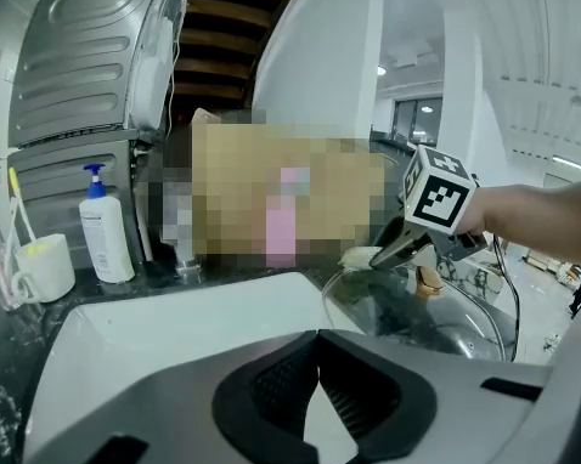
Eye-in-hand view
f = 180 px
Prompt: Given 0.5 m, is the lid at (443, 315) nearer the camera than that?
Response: Yes.

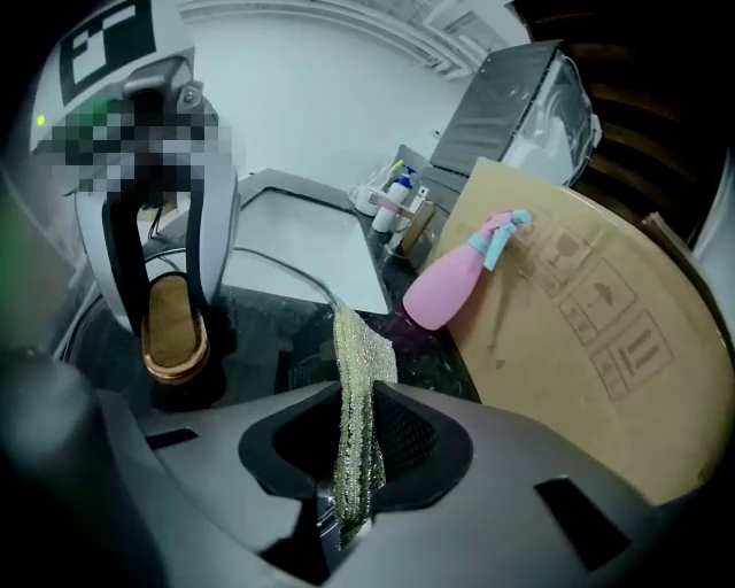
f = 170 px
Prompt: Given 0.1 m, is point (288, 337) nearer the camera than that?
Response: No.

